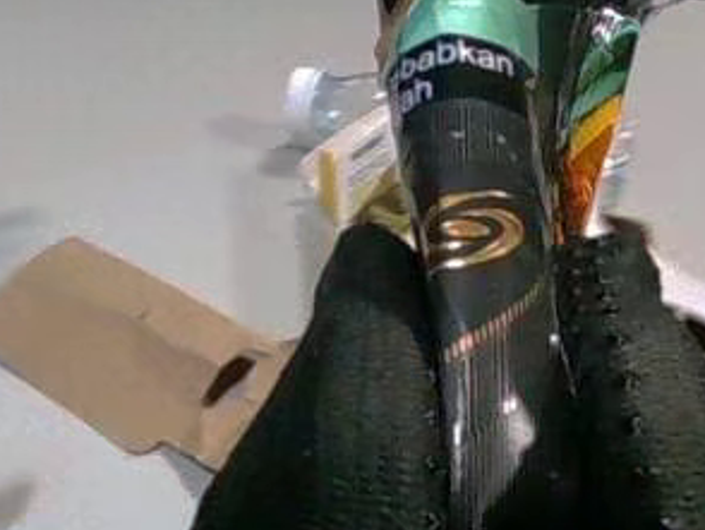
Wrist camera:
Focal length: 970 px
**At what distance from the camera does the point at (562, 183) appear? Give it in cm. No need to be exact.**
Looks like 11 cm.

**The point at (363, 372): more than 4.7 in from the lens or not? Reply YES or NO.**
NO

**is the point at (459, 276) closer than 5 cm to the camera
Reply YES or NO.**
NO

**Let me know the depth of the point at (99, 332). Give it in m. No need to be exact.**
Looks like 0.32 m.

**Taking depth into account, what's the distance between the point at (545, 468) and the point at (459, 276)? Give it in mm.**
It comes to 17 mm.

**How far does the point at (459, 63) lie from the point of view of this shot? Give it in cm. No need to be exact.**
10 cm.

